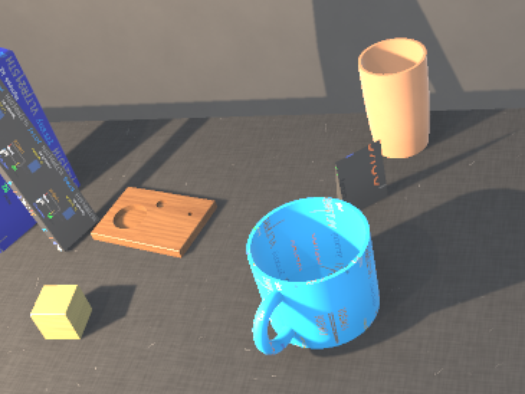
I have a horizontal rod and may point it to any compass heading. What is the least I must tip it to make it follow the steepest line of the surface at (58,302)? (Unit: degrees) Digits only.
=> 0
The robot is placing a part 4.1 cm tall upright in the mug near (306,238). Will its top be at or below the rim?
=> Yep.
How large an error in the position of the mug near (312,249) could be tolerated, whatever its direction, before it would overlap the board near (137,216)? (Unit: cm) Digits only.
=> 9.8
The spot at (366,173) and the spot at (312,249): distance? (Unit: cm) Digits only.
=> 8.1
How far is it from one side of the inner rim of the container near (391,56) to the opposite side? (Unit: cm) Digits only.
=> 5.0
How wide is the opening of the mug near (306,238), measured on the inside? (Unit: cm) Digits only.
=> 8.1
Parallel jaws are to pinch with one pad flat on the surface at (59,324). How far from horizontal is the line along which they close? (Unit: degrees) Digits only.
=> 0
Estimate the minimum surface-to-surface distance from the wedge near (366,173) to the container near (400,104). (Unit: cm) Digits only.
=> 4.0
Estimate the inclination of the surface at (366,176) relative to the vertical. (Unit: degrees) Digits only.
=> 0
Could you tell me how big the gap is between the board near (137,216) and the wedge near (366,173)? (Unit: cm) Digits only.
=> 11.1
